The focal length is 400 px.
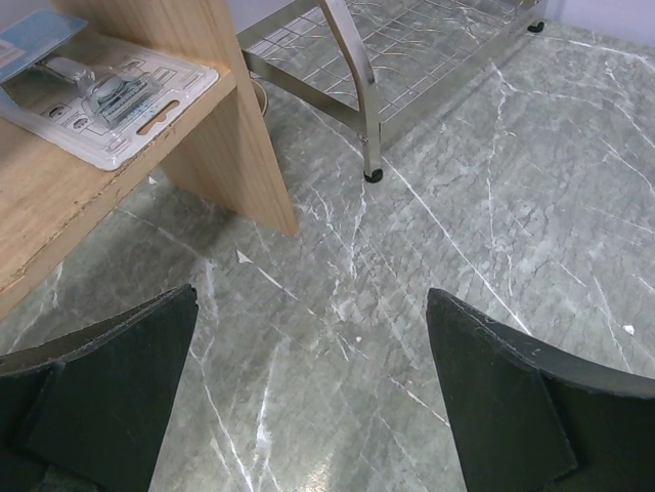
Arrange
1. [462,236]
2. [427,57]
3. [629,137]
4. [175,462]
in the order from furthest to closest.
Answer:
[427,57], [629,137], [462,236], [175,462]

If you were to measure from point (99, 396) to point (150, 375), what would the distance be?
2.5 cm

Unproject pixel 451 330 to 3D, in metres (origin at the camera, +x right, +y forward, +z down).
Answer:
(0.037, 0.119, 0.024)

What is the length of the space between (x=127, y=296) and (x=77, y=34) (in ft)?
0.855

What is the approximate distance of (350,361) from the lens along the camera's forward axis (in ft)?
1.233

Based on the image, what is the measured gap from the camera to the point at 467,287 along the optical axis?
1.311 ft

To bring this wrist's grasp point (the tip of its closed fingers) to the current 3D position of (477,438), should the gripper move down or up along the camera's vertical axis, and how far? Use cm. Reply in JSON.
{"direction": "down", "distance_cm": 2.9}

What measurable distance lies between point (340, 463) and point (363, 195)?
286 mm

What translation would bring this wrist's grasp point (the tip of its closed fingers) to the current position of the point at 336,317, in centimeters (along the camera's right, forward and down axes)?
(1.6, 25.2, 5.1)

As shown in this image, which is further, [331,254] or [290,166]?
[290,166]

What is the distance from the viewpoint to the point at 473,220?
44.0 cm

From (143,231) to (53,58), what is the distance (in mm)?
239

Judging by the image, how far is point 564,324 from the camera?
0.367m

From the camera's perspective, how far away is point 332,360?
379 mm

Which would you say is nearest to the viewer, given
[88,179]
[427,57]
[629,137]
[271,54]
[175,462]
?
[88,179]

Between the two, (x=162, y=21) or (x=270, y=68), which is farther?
(x=270, y=68)

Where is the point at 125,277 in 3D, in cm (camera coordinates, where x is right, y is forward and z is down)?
(-23.2, 46.1, 3.3)

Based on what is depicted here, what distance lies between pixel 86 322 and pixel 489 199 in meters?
0.469

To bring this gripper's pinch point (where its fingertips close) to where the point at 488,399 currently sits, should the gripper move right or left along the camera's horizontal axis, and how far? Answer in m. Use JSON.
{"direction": "right", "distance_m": 0.044}

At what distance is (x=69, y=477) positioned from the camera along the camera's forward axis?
79 mm

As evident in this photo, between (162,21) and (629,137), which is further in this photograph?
(629,137)

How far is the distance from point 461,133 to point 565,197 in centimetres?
14.8

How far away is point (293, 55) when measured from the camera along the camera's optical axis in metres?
0.653

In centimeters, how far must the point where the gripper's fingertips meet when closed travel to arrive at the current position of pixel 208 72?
20.4

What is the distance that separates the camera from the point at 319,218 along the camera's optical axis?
0.469 meters

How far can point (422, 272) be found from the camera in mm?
416

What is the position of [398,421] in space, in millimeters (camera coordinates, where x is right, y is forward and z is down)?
(62, 342, 148)
